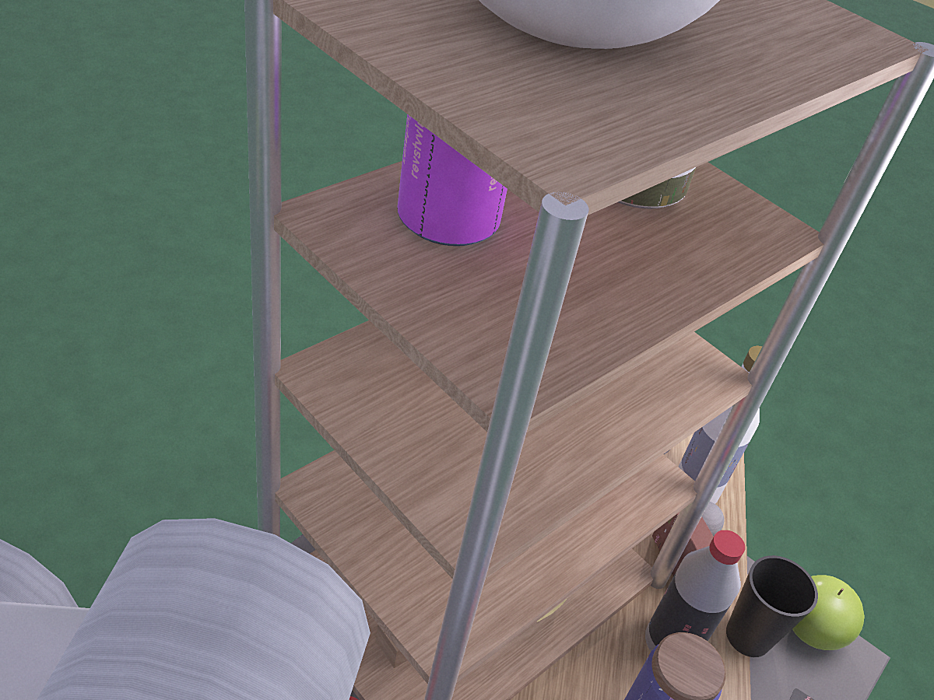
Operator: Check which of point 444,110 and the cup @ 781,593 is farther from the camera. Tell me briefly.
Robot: The cup @ 781,593, by depth.
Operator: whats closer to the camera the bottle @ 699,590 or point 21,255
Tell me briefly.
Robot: The bottle @ 699,590.
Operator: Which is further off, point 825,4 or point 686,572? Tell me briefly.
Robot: That would be point 686,572.
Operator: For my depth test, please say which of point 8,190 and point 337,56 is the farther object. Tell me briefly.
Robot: Point 8,190 is the more distant one.
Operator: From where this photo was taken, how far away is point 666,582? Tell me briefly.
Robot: It's about 1030 mm away.
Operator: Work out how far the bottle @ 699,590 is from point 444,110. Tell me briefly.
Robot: About 593 mm apart.
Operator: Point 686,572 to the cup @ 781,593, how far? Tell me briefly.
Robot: It's about 156 mm.
